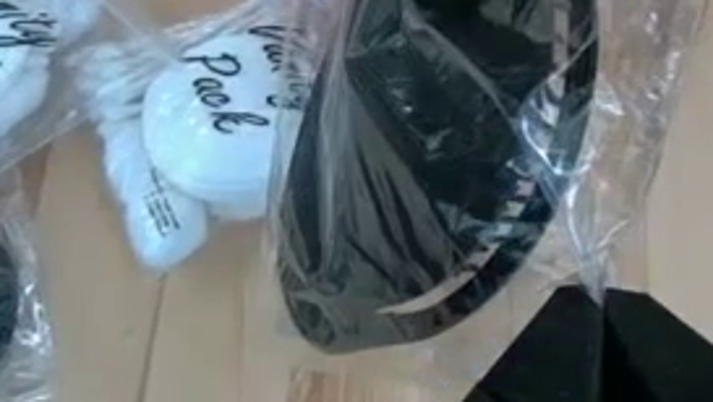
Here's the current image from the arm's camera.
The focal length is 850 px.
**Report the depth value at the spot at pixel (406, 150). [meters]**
roughly 0.132 m

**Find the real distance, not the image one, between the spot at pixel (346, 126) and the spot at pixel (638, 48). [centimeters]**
roughly 5.0 cm

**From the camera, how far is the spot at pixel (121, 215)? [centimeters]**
roughly 30.7 cm

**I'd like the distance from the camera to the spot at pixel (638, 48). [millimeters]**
roughly 115 mm

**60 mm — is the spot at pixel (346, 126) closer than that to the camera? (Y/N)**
N

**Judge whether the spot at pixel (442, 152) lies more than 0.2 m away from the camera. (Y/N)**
N

